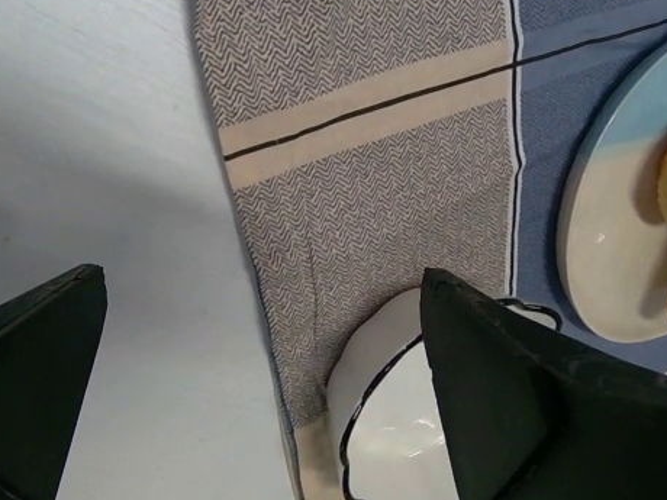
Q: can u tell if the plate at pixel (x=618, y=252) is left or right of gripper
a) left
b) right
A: b
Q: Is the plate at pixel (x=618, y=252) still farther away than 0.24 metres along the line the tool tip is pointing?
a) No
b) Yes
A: a
